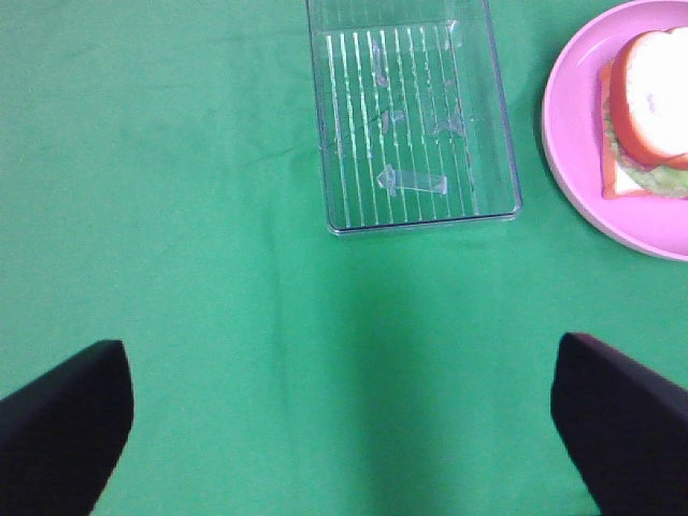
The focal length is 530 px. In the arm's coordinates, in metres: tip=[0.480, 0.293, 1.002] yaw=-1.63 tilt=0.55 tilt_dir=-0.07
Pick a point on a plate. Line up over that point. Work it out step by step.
Plate: pixel (650, 225)
Spot straight below the gripper: (331, 348)
Gap right in the picture ≈ 0.238 m
Gap up in the picture ≈ 0.093 m
Picture right, in the arm's axes = (cos(yaw), sin(yaw)) = (cos(-1.63), sin(-1.63)) = (-0.059, -0.998)
Picture up, in the arm's axes = (-sin(yaw), cos(yaw)) = (0.998, -0.059)
Move = gap right × picture right + gap up × picture up = 0.238 × (-0.059, -0.998) + 0.093 × (0.998, -0.059) = (0.079, -0.243) m
Target = tip + move = (0.480, 0.293) + (0.079, -0.243) = (0.559, 0.050) m
Distance to move = √(0.079² + (-0.243)²) = 0.256 m
Lined up to begin with (within 0.02 m)? 0.256 ≥ 0.02, so no
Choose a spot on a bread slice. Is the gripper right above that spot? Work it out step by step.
Bread slice: pixel (648, 81)
Spot straight below the gripper: (331, 348)
Gap right in the picture ≈ 0.217 m
Gap up in the picture ≈ 0.186 m
Picture right, in the arm's axes = (cos(yaw), sin(yaw)) = (cos(-1.63), sin(-1.63)) = (-0.059, -0.998)
Picture up, in the arm's axes = (-sin(yaw), cos(yaw)) = (0.998, -0.059)
Move = gap right × picture right + gap up × picture up = 0.217 × (-0.059, -0.998) + 0.186 × (0.998, -0.059) = (0.173, -0.228) m
Target = tip + move = (0.480, 0.293) + (0.173, -0.228) = (0.653, 0.065) m
Distance to move = √(0.173² + (-0.228)²) = 0.286 m
Lined up (within 0.02 m)? 0.286 ≥ 0.02, so no
